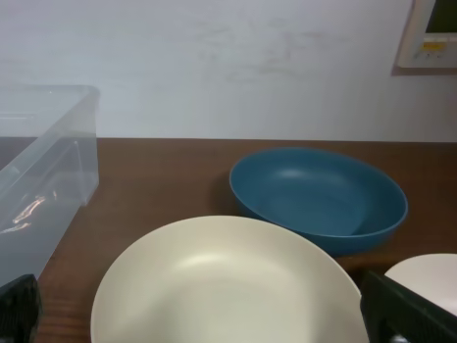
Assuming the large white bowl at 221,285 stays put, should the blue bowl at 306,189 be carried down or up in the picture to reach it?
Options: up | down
down
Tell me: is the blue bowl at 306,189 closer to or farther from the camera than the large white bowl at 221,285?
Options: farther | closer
farther
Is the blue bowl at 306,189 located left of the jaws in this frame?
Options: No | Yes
No
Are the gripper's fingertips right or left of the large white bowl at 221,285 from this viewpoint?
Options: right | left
left
